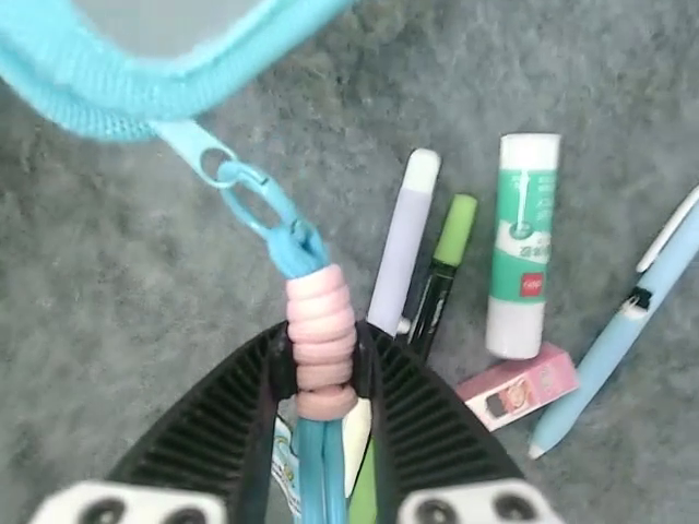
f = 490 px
- closer to camera (the spot at <230, 409> vs the spot at <606, 24>): The spot at <230, 409>.
- range the spot at <499, 344> to the spot at <230, 409>: 118 mm.
- the spot at <601, 274> depth estimate: 197 mm.
- the spot at <499, 344> depth estimate: 185 mm.
- depth reading for the spot at <170, 280>: 184 mm.
